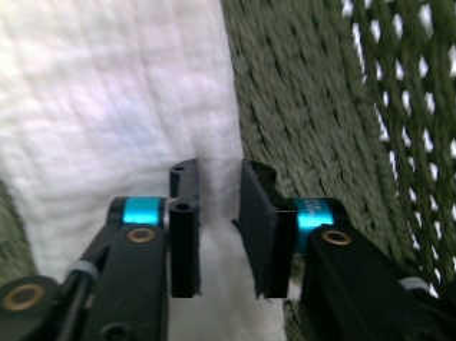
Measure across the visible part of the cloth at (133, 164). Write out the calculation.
Physical size ≈ 8.6 cm
Edges: (9, 190), (240, 143)
Size in the image = √((240 − 9)² + (190 − 143)²) = 236 px
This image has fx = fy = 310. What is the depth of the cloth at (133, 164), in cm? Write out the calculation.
Depth = focal length × physical size ÷ size in the image = 310 × 8.6 ÷ 236 = 11.3 cm
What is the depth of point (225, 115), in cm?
11.8
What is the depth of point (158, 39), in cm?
11.0
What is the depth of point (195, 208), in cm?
7.6
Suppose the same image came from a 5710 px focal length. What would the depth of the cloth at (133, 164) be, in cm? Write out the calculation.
Depth = focal length × physical size ÷ size in the image = 5710 × 8.6 ÷ 236 = 208.1 cm
